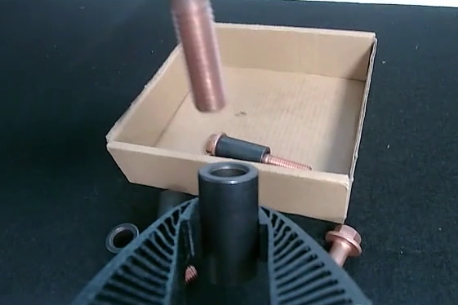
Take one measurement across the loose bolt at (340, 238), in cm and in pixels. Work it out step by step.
Real size ≈ 1.8 cm
Edge pixels: (334, 229), (352, 256)
Size in pixels = √((352 − 334)² + (256 − 229)²) = 32 px
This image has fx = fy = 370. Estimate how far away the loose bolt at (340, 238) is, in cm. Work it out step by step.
Distance from the camera = focal length × real size / size in pixels = 370 × 1.8 / 32 = 20.8 cm
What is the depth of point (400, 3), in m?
0.382
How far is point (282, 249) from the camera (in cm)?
10.6
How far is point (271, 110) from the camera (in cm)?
29.3
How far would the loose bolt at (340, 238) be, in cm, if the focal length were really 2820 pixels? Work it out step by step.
Distance from the camera = focal length × real size / size in pixels = 2820 × 1.8 / 32 = 158.6 cm
